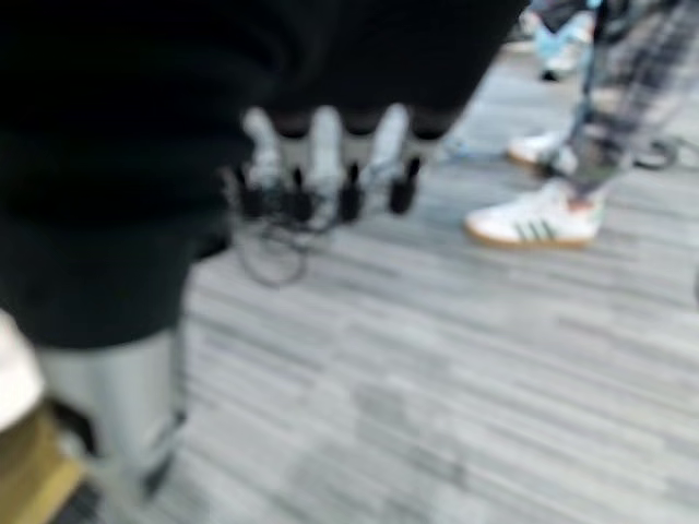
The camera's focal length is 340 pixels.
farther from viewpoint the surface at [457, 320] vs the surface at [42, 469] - The surface at [457, 320].
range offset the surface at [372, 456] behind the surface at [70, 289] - 47.2cm.
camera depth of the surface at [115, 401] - 9.5cm.
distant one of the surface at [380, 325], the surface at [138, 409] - The surface at [380, 325].
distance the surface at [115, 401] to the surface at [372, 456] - 53.1cm.
